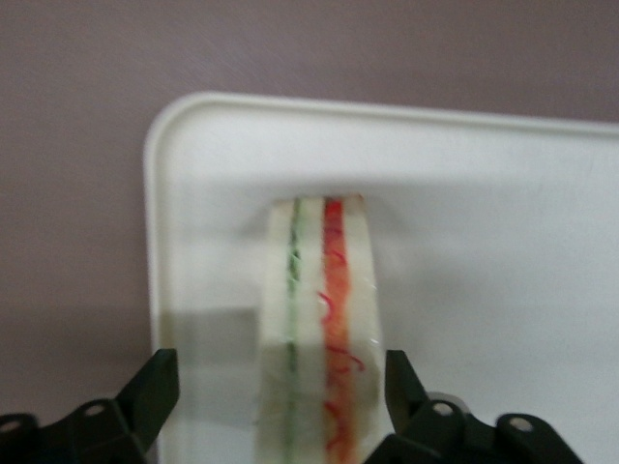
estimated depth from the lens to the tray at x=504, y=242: 209 millimeters
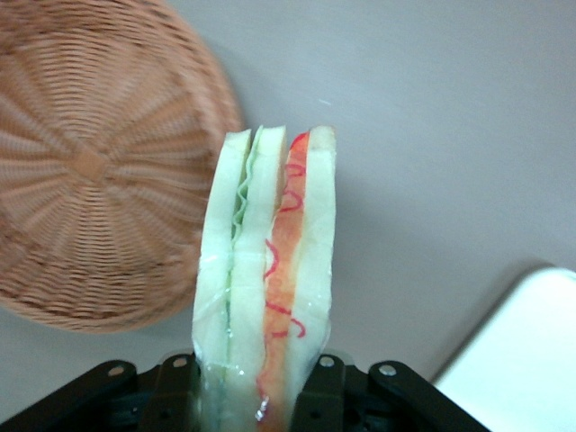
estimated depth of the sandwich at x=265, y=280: 117 millimeters
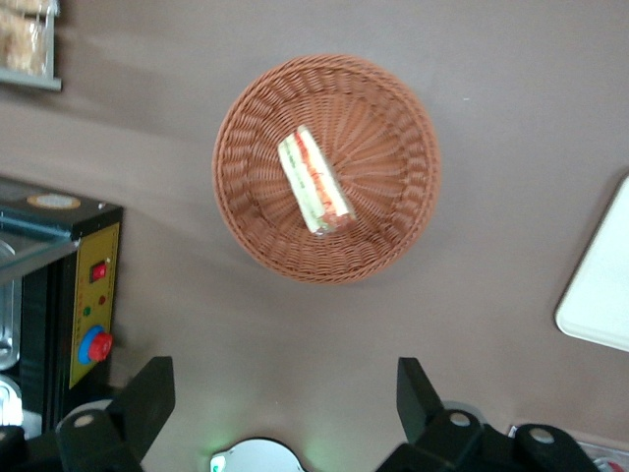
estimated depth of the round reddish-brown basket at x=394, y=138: 512 millimeters
